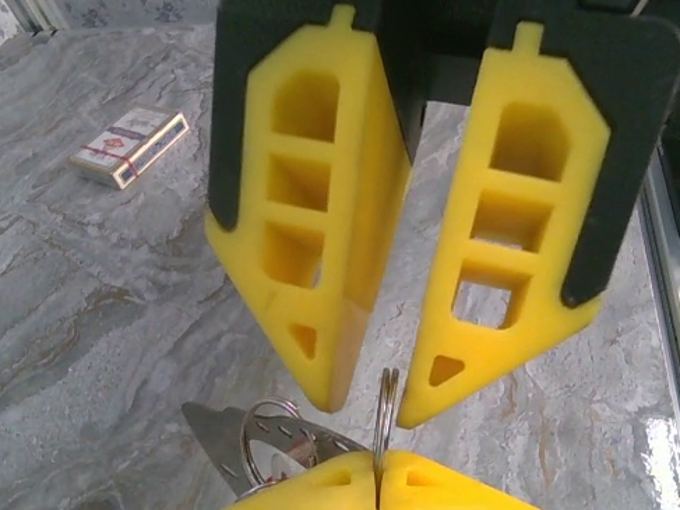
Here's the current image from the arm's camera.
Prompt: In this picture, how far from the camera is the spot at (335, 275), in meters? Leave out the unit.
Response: 0.088

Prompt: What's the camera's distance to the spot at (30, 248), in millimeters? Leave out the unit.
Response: 438

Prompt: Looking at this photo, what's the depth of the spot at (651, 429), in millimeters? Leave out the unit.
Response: 260

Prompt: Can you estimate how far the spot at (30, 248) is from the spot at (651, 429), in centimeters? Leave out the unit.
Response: 44.5

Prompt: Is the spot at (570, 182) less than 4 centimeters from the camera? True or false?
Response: false

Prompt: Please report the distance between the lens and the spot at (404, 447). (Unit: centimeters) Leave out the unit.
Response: 27.7

